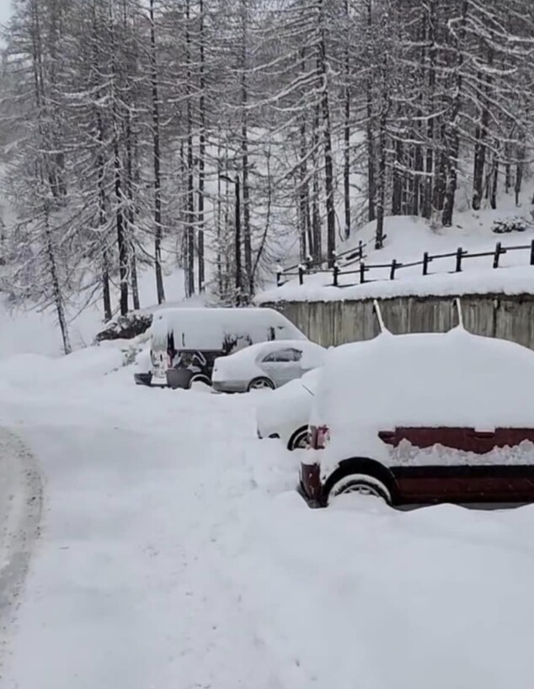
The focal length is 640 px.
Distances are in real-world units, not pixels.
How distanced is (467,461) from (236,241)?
2407cm

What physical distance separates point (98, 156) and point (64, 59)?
23.7 ft

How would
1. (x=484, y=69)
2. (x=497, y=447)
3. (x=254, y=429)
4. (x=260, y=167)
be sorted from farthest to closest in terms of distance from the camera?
(x=260, y=167) → (x=484, y=69) → (x=254, y=429) → (x=497, y=447)

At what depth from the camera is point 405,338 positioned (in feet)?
24.2

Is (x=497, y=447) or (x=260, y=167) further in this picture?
(x=260, y=167)

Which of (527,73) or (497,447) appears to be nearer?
(497,447)

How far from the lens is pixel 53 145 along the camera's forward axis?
36.4 meters

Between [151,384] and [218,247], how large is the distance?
54.3 ft

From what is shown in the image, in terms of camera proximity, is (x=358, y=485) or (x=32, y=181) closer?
(x=358, y=485)

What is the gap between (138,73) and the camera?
32459 mm

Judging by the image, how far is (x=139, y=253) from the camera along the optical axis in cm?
3112

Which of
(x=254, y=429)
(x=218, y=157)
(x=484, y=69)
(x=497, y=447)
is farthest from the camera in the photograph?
(x=218, y=157)

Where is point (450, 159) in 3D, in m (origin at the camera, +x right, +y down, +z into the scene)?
(8.08, -8.17, 28.90)

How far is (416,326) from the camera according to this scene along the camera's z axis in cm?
1681

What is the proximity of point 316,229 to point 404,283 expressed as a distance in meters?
17.8

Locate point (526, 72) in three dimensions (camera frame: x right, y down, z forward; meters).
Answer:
(12.54, -13.13, 31.84)

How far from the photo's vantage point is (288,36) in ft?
98.7

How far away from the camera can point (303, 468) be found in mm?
6847

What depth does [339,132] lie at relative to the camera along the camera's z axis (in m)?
31.3

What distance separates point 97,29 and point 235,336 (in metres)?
21.5

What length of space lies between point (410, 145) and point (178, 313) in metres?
20.2

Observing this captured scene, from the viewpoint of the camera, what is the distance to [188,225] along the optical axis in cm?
3173

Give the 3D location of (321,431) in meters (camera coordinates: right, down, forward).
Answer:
(0.57, 0.91, 6.71)
